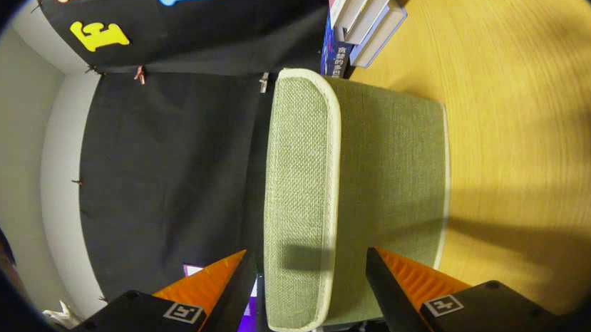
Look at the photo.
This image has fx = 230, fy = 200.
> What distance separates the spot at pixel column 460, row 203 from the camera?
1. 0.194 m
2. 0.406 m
1.
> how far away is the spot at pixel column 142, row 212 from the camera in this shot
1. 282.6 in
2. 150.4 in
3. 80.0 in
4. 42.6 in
4.
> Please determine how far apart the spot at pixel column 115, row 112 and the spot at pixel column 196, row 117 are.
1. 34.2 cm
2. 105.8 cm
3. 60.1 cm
3.
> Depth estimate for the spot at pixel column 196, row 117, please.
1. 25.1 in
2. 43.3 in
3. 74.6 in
2.
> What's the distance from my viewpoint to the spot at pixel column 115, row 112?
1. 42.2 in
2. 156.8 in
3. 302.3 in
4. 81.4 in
1.
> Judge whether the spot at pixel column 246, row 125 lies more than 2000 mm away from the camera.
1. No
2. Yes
1.
